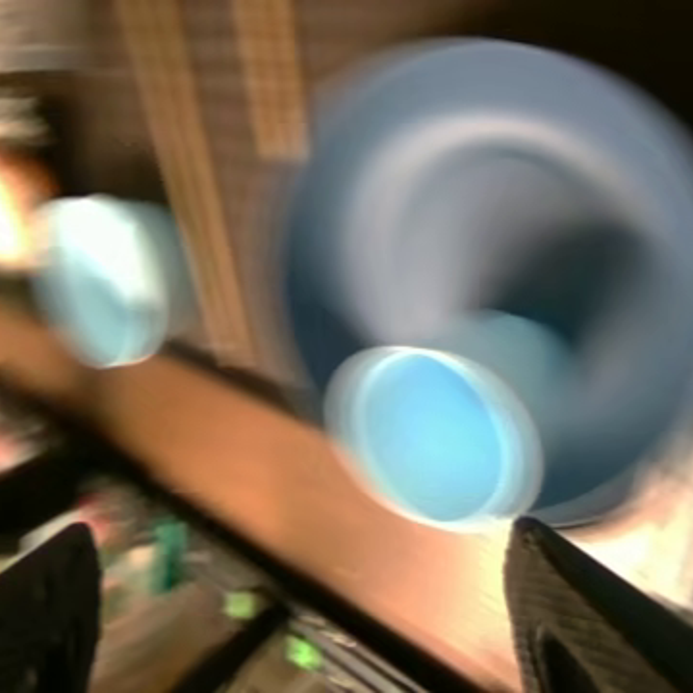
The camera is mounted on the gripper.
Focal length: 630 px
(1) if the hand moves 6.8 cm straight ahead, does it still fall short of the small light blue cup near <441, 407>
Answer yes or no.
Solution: Yes.
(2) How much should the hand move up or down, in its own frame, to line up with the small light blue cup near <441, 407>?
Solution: Down 6.2 cm.
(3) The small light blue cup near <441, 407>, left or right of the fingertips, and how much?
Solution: Right 6.3 cm.
